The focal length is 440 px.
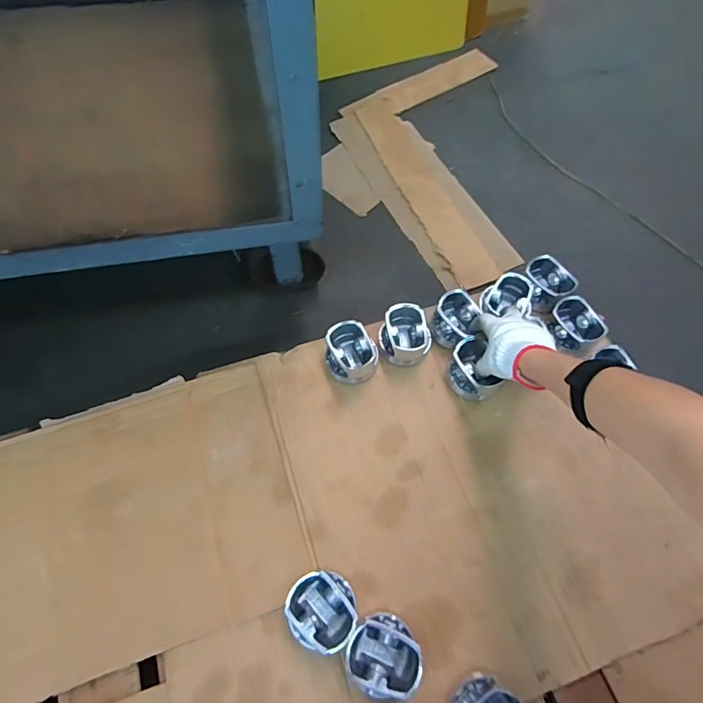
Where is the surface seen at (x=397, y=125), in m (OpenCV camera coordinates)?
(0.109, -0.529, 1.041)

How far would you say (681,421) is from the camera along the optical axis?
0.30 meters

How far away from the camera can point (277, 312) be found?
0.81m

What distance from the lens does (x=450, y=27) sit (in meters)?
1.16

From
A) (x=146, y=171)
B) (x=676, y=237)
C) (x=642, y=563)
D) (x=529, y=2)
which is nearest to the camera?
(x=642, y=563)

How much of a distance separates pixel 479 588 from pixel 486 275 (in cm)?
55.2

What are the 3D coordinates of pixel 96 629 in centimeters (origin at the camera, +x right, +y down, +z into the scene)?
(-29.0, 31.6, 50.6)

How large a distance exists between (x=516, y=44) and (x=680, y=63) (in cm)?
40.2

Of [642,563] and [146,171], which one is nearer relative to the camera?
[642,563]

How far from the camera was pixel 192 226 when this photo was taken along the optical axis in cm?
61.7

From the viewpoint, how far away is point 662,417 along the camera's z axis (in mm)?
307

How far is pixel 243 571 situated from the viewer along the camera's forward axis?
0.52 metres

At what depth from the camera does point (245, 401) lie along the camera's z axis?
0.61m

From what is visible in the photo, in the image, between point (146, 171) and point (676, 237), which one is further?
point (676, 237)

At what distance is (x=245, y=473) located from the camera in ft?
1.88

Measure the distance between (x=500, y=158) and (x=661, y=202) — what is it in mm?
395

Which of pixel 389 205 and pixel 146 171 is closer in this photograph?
pixel 146 171

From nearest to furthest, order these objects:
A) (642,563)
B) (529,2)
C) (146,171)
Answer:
(642,563), (146,171), (529,2)

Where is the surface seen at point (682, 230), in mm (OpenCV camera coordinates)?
(772, -283, 1035)

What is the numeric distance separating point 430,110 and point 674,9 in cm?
57.7

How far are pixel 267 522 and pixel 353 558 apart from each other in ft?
0.37

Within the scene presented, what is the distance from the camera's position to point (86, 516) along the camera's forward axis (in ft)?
1.84

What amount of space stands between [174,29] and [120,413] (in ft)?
2.34
